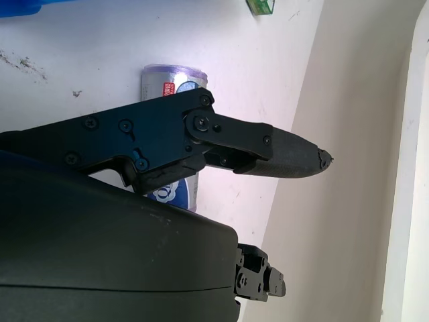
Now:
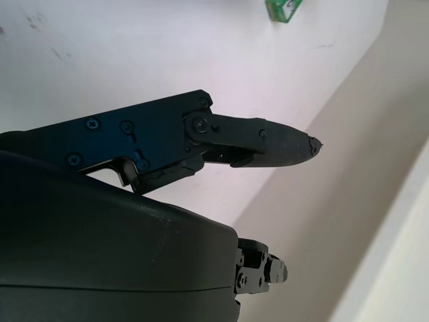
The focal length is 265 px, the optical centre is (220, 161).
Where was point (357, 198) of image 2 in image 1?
[366, 139]
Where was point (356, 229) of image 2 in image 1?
[376, 168]
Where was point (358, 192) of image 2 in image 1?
[365, 134]
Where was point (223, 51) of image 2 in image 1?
[227, 61]
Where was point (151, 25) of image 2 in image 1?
hidden
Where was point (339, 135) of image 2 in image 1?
[329, 89]
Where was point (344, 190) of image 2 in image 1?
[352, 137]
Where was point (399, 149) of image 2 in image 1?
[386, 80]
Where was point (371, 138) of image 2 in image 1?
[358, 81]
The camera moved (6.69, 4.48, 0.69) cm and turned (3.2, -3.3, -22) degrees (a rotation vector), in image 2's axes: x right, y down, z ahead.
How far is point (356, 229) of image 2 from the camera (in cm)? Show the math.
Same point in image 1: (376, 168)
Lens distortion: small
Without the rotation = (376, 168) rotated by (-3.2, 3.3, 22) degrees = (381, 247)
Shift in x = 381 − 356 = 25 px
Pixels from centre = 381 − 220 = 161 px
Depth = (focal length × move right − pixels from centre × move ahead) / shift = (265 × 6.69 − 161 × 0.69) / 25 = (1772.85 − 111.09) / 25 = 1661.76 / 25 = 66.5 cm
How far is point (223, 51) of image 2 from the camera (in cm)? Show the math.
Same point in image 1: (227, 61)
Lens distortion: small
Without the rotation = (227, 61) rotated by (-3.2, 3.3, 22) degrees = (275, 89)
Shift in x = 275 − 223 = 52 px
Pixels from centre = 275 − 220 = 55 px
Depth = (focal length × move right − pixels from centre × move ahead) / shift = (265 × 6.69 − 55 × 0.69) / 52 = (1772.85 − 37.95) / 52 = 1734.9 / 52 = 33.4 cm
